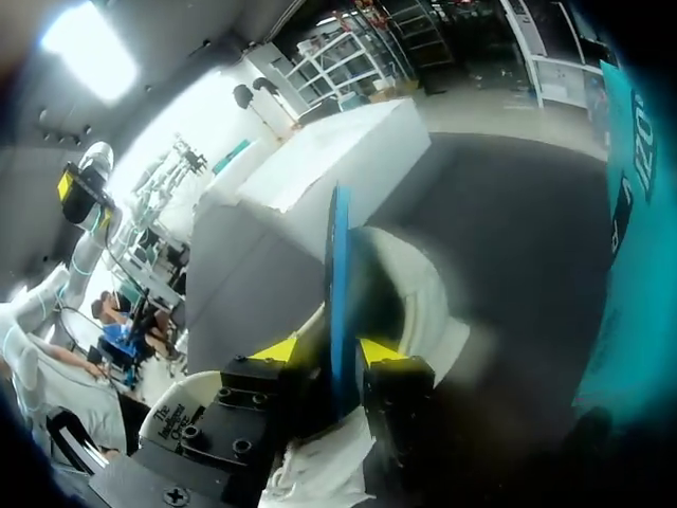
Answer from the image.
Query: Which is farther away in this picture, the surface at [238, 162] or the surface at [362, 84]? Tell me briefly.
Result: The surface at [362, 84].
Query: Tell me the distance from the viewpoint to the surface at [310, 114]. Tell me briefly.
Result: Somewhere near 52.8 inches.
Query: Taking depth into account, what's the distance between the surface at [335, 357] and the surface at [238, 162]? Answer in a sentence.
Result: My estimate is 37.4 inches.
Query: How far away does the surface at [213, 162] sit from the point where this was shot? Tell me briefly.
Result: Maybe 140.5 inches.
Query: what is distance of the surface at [335, 357] to the camera
Answer in a sentence.
Result: Its depth is about 4.0 inches.
Query: Estimate the camera's range to the surface at [482, 217]. Tell me briefly.
Result: Close to 8.1 inches.
Query: I'd like the distance from the camera to the surface at [401, 369]. Tell me briefly.
Result: About 3.2 inches from the camera.
Query: How far is the surface at [213, 162] to the surface at [401, 369]? Tell me briefly.
Result: approx 179.2 inches
